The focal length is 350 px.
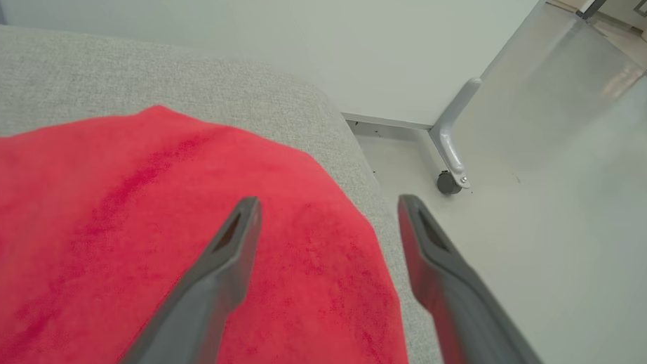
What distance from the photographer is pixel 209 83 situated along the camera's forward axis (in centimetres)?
29.1

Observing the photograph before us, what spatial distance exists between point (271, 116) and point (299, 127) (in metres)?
0.026

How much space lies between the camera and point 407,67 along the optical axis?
2.754 ft

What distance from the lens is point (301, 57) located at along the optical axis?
30.33 inches

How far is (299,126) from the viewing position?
0.984ft

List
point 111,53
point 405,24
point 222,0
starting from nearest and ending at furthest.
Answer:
point 111,53, point 222,0, point 405,24

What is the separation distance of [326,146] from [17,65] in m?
0.229

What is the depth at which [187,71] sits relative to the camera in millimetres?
292

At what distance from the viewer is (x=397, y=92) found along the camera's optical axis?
0.861m

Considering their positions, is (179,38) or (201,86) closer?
(201,86)

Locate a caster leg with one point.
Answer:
[449,152]

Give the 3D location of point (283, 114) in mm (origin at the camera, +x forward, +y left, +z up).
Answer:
(303, 35, 59)

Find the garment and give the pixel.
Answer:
[77,264]

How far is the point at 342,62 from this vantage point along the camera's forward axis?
815mm

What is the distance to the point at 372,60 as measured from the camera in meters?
0.819

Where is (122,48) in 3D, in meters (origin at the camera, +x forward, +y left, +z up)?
(0.279, 0.167, 0.111)

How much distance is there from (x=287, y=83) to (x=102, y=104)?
0.551ft

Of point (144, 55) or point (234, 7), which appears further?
point (234, 7)

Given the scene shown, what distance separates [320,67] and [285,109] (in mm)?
542
